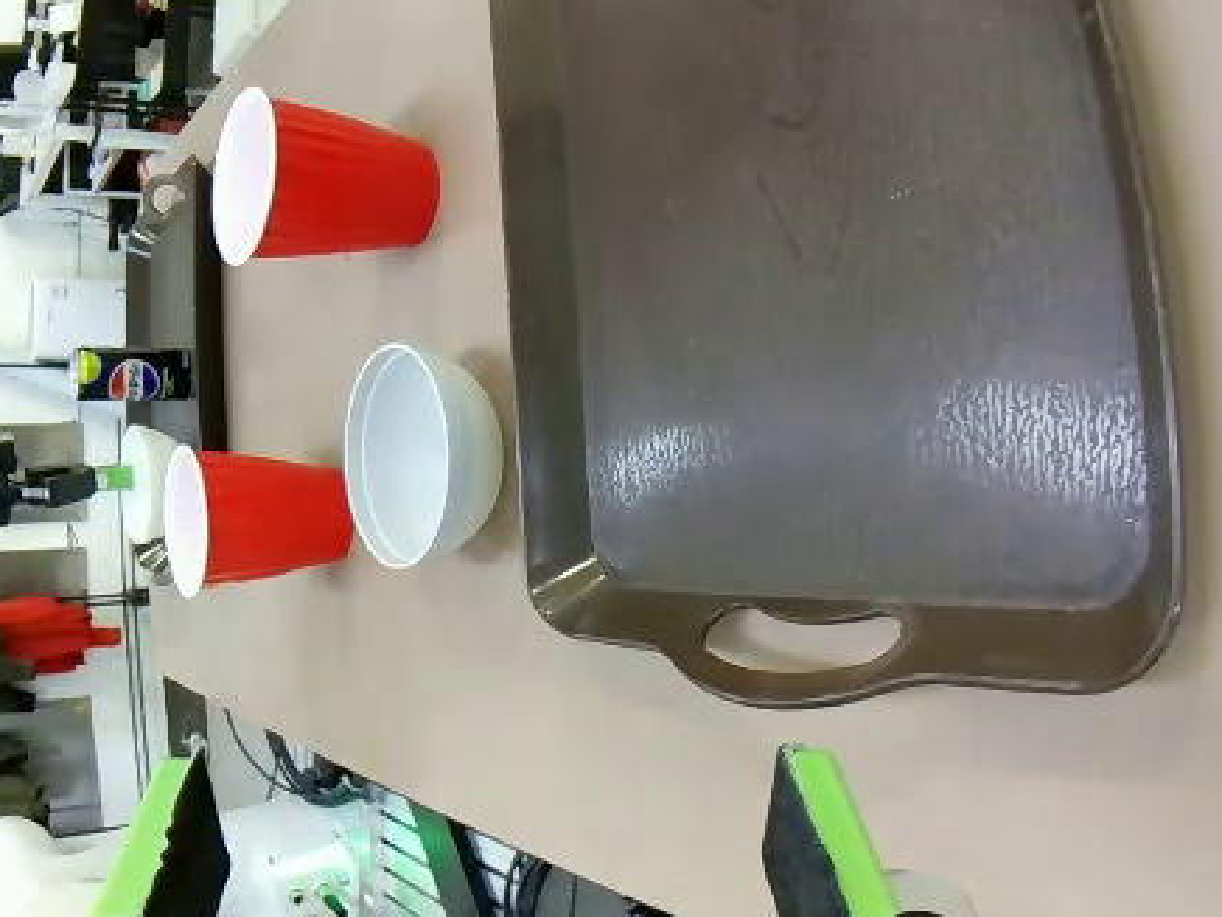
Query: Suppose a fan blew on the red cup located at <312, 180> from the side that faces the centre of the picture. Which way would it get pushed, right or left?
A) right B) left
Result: B
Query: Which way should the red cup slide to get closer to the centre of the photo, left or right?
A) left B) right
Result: B
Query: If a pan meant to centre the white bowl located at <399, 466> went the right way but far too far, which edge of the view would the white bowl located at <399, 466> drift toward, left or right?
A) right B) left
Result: A
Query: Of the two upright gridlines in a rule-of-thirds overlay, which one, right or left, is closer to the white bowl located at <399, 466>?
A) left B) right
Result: A
